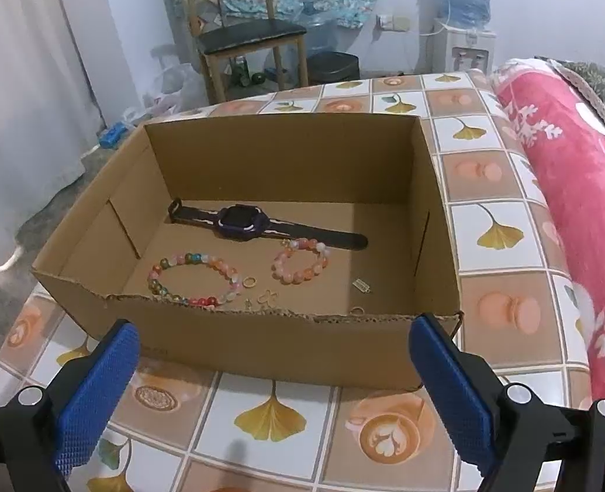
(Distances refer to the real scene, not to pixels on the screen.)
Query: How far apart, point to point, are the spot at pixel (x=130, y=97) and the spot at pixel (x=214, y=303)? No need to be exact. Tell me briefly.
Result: 62in or so.
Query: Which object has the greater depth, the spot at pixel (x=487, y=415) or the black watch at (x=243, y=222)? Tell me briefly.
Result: Probably the black watch at (x=243, y=222).
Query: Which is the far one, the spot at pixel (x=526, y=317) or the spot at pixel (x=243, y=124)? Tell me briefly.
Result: the spot at pixel (x=243, y=124)
